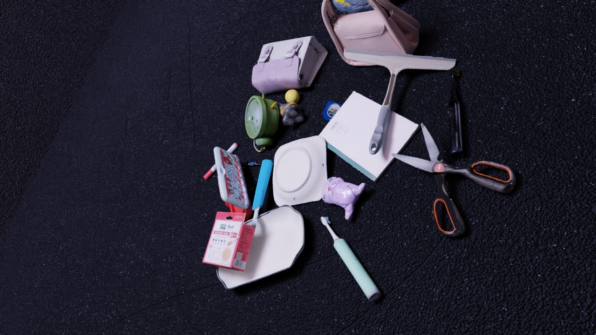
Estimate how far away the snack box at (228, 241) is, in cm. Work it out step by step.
Edges: (237, 212), (223, 267)
True size across the view ≈ 13.3 cm
Apparent size = √((237 - 223)² + (267 - 212)²) = 57 px
Focal length ≈ 430 px
Depth = focal length × true size / apparent size = 430 × 13.3 / 57 = 100.3 cm
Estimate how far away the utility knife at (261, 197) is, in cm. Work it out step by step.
Edges: (268, 159), (251, 225)
True size across the view ≈ 16.9 cm
Apparent size = √((268 - 251)² + (225 - 159)²) = 68 px
Depth = focal length × true size / apparent size = 430 × 16.9 / 68 = 106.9 cm
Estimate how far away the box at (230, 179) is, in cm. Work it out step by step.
Edges: (230, 153), (245, 220)
True size across the view ≈ 18.0 cm
Apparent size = √((245 - 230)² + (220 - 153)²) = 69 px
Depth = focal length × true size / apparent size = 430 × 18.0 / 69 = 112.2 cm
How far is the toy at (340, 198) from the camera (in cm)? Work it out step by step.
Edges: (364, 182), (347, 220)
True size across the view ≈ 8.8 cm
Apparent size = √((364 - 347)² + (220 - 182)²) = 42 px
Depth = focal length × true size / apparent size = 430 × 8.8 / 42 = 90.1 cm
